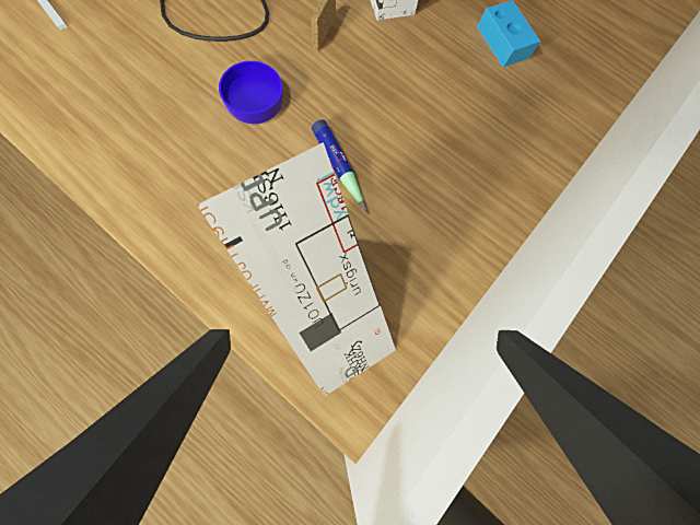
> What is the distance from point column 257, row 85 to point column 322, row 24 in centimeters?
Approximately 9.9 cm
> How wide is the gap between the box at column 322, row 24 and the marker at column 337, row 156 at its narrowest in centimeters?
Approximately 10.1 cm
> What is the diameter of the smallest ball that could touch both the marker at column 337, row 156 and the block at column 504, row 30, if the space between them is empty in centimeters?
Approximately 22.9 cm
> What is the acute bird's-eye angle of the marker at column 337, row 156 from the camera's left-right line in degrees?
Approximately 63 deg
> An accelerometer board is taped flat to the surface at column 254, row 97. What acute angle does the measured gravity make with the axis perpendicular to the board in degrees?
Approximately 0 deg
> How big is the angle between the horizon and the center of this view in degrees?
Approximately 75 deg
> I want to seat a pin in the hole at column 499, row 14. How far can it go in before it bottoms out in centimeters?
Approximately 0.6 cm
